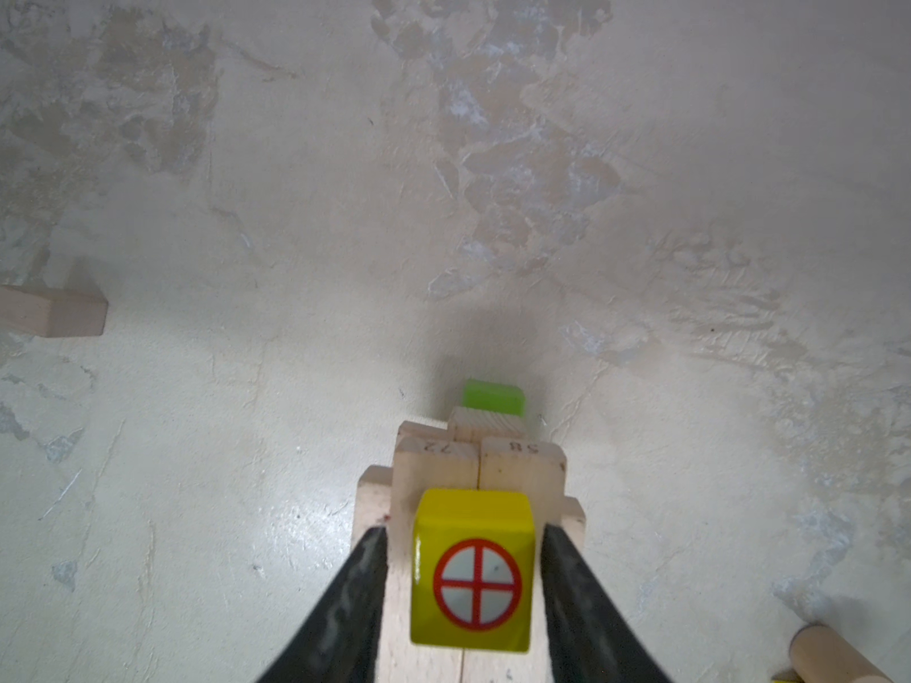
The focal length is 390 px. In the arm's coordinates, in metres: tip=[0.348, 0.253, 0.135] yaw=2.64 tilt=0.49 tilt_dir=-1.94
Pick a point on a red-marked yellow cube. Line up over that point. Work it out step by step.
Red-marked yellow cube: at (472, 581)
Going straight down, the gripper lands at: (461, 556)
Offset right in the image: about 0.003 m
Offset up in the image: about -0.004 m
Image right, in the arm's axes = (cos(yaw), sin(yaw)) = (cos(2.64), sin(2.64)) = (-0.877, 0.481)
Image up, in the arm's axes = (-sin(yaw), cos(yaw)) = (-0.481, -0.877)
Move = offset right * image right + offset up * image up = 0.003 * (-0.877, 0.481) + (-0.004) * (-0.481, -0.877) = (-0.001, 0.005) m
Target = tip + move = (0.348, 0.253) + (-0.001, 0.005) = (0.347, 0.258) m
Distance to move = sqrt((-0.001)^2 + 0.005^2) = 0.005 m
Lined up before the move (within 0.02 m)? 0.005 < 0.02, so yes
